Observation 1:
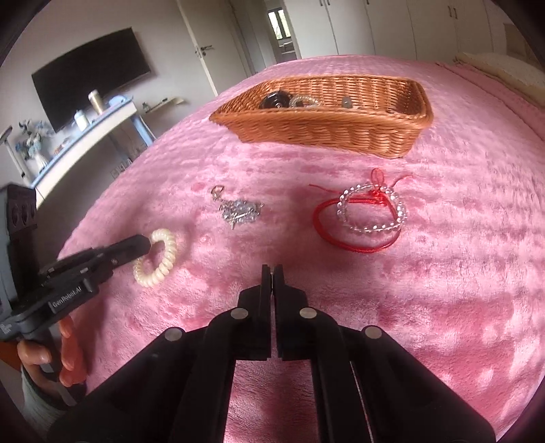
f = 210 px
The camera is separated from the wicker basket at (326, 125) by 201 millimetres.
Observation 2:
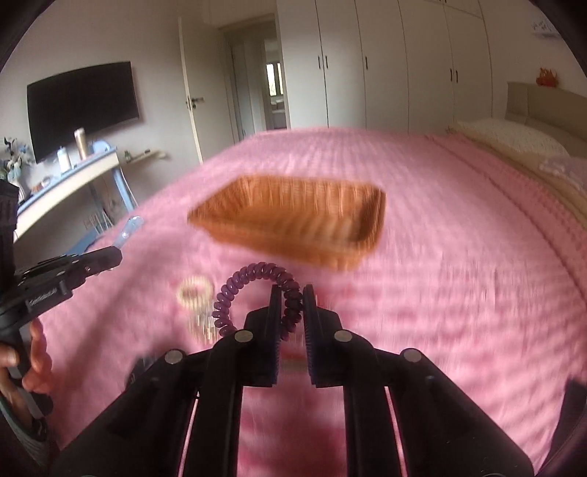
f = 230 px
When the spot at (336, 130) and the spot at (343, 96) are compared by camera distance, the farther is the spot at (343, 96).
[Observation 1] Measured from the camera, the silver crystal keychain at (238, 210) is 199 millimetres away.
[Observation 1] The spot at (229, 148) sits 303 millimetres from the camera.
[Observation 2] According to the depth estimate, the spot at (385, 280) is 270 millimetres from the camera.
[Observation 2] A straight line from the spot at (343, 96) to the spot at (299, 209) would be 1816 millimetres long.
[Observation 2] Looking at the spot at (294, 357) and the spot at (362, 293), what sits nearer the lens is the spot at (294, 357).
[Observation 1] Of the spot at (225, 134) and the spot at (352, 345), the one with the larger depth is the spot at (225, 134).
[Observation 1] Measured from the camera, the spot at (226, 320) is 74 millimetres away.
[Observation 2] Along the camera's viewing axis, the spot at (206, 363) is 66 millimetres out.
